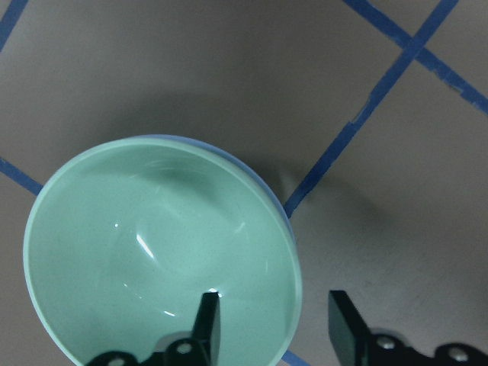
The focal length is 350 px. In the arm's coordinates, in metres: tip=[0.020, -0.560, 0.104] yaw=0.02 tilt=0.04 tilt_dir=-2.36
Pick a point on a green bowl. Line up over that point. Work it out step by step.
Green bowl: at (148, 223)
Spot straight below the gripper: (270, 265)
Gap right in the image ~ -0.086 m
Gap up in the image ~ 0.018 m
Image right, in the arm's axes = (cos(yaw), sin(yaw)) = (cos(0.02), sin(0.02)) = (1.000, 0.020)
Image up, in the arm's axes = (-sin(yaw), cos(yaw)) = (-0.020, 1.000)
Move = gap right * image right + gap up * image up = -0.086 * (1.000, 0.020) + 0.018 * (-0.020, 1.000) = (-0.086, 0.016) m
Target = tip + move = (0.020, -0.560) + (-0.086, 0.016) = (-0.066, -0.544) m
Length of the move = sqrt((-0.086)**2 + 0.016**2) = 0.087 m
Lined up to begin with (within 0.02 m)? 0.087 >= 0.02, so no
